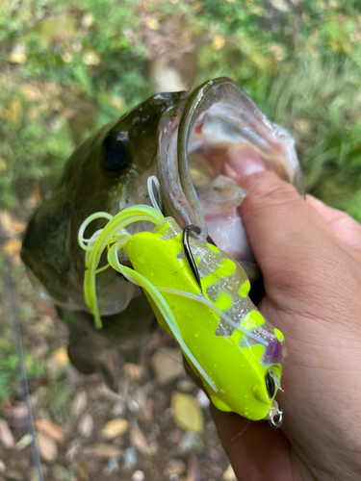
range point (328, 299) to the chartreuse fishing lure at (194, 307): 4.8 centimetres.
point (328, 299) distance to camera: 15.3 centimetres.
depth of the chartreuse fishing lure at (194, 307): 13.3 centimetres.
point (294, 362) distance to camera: 15.5 centimetres.
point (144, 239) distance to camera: 13.5 centimetres.
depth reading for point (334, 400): 14.8 centimetres.
